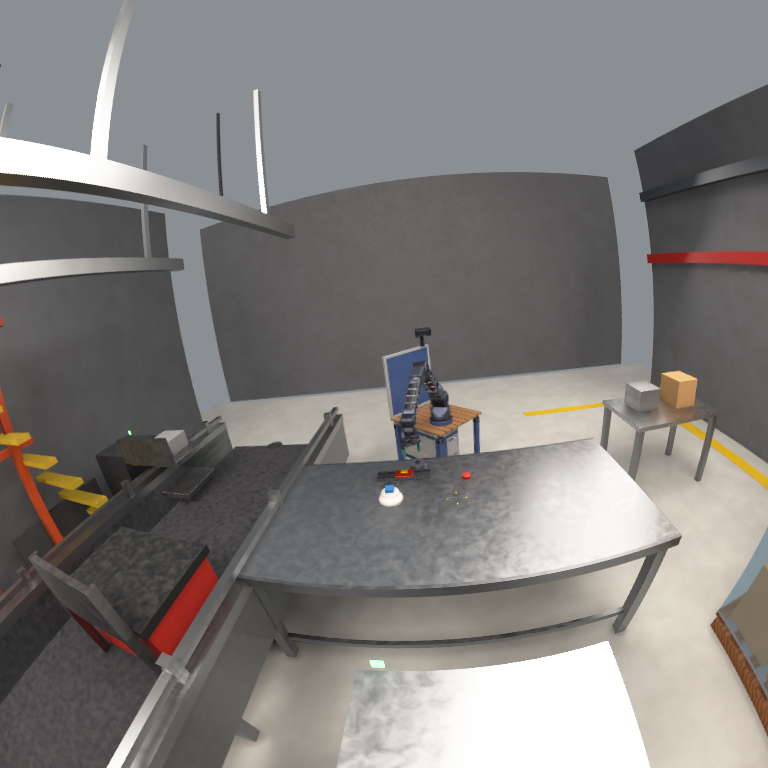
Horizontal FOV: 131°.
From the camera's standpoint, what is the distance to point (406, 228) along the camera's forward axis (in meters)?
6.050

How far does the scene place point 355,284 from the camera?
21.241 feet

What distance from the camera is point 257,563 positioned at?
1.407 meters

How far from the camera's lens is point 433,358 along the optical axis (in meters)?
6.746

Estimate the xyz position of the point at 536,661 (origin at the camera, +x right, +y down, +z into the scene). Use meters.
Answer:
(0.458, 0.833, 0.691)

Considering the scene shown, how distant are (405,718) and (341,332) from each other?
6566 millimetres

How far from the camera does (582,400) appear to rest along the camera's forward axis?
4802 mm

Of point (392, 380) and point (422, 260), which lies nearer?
point (392, 380)

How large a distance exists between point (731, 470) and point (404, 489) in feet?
12.139

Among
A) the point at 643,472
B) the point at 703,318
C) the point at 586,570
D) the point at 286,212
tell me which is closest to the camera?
the point at 586,570

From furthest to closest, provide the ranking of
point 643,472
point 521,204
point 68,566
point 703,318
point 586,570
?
1. point 521,204
2. point 703,318
3. point 643,472
4. point 68,566
5. point 586,570

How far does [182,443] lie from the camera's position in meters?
2.570

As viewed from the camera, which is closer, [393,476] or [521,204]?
[393,476]

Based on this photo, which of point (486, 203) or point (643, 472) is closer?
point (643, 472)

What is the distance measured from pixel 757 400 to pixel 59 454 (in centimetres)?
833.0

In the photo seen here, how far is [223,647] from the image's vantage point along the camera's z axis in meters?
1.011

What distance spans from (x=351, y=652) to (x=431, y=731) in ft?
4.380

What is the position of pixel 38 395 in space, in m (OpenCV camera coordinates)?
(-3.991, 0.133, 2.404)

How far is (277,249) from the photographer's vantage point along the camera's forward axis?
6.403m

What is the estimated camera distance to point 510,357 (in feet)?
21.535

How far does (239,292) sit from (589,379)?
7.494 m

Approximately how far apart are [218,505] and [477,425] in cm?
236.0

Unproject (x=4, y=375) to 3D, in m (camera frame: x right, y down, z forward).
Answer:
(-4.079, -0.091, 1.926)
